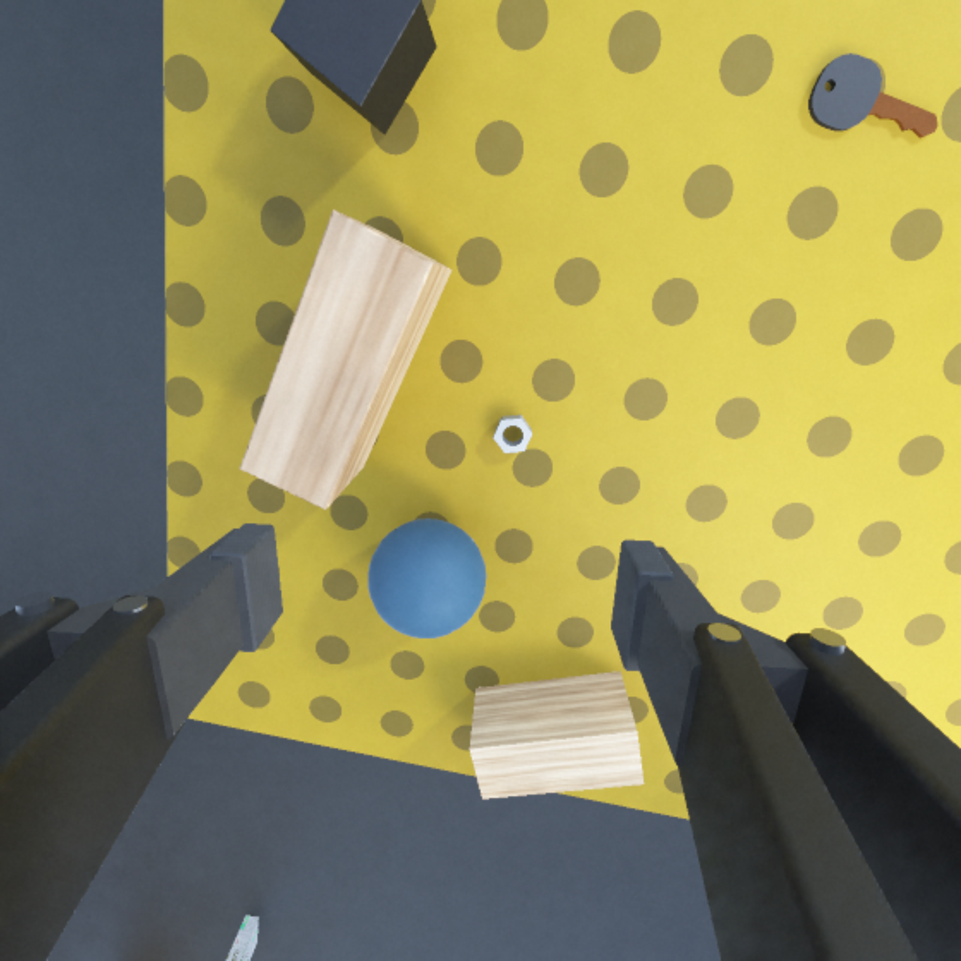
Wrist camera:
Prompt: The block at pixel (342, 359) is to the right of the end effector, true?
Response: No.

Prompt: Given the wrist camera frame, should the end effector be moved up or down to point directly at the ball?
Response: Down.

Prompt: Does the end effector have to travel left to line up with the block at pixel (361, 50)?
Response: Yes.

Prompt: left or right of the gripper, the nut?
Response: Right.

Prompt: I'm aiming for the block at pixel (555, 737): left or right from here?
Response: Right.

Prompt: Figure out the three-component gripper-frame offset to the key.
Response: Right 14.9 centimetres, up 13.1 centimetres, forward 14.4 centimetres.

Prompt: Pixel (290, 136) vs. pixel (349, 428) — which is nearer the gripper?
Response: Pixel (349, 428).

